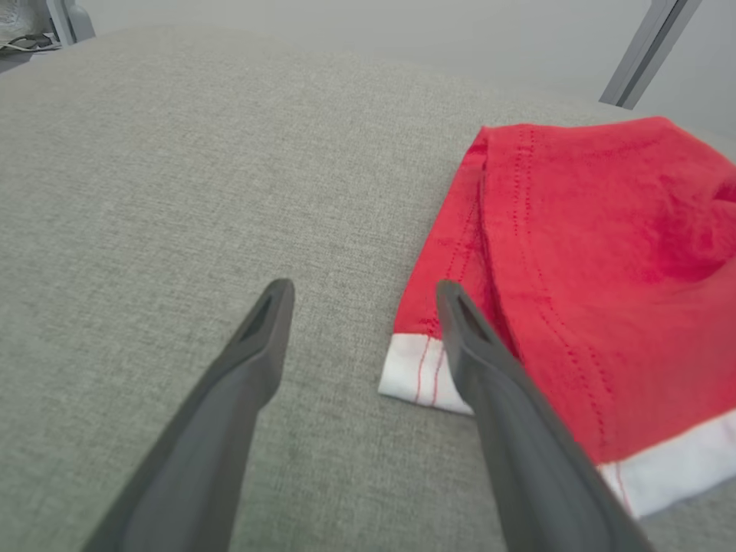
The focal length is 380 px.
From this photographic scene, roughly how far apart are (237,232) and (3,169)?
130 millimetres

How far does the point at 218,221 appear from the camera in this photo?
167 mm

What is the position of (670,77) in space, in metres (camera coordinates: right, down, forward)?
(0.484, -0.319, 0.566)

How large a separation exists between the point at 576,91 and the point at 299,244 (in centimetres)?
64.9

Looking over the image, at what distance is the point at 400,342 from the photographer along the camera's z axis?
0.129 m

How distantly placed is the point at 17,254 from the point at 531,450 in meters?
0.191

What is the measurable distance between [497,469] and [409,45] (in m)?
0.699

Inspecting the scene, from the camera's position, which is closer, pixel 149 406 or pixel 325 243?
pixel 149 406

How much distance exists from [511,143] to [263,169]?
121 millimetres

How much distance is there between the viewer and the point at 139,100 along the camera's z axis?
0.777 feet

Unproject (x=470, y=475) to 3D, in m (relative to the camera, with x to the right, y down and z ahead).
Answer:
(0.030, 0.059, 0.113)

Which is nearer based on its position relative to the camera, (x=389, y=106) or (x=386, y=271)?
(x=386, y=271)

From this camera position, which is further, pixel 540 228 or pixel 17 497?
pixel 540 228

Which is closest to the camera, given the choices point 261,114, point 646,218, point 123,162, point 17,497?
point 17,497

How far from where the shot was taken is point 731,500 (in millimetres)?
113

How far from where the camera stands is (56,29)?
81.2cm

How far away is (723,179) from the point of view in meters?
0.147

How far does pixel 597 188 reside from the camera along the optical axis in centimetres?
16.2

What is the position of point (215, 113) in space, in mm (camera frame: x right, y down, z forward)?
(-94, -100, 231)

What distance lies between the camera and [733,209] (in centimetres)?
14.2

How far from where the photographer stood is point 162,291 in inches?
5.60

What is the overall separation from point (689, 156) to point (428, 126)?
14.3 centimetres

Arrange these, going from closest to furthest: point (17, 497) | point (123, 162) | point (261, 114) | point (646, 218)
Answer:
point (17, 497) → point (646, 218) → point (123, 162) → point (261, 114)
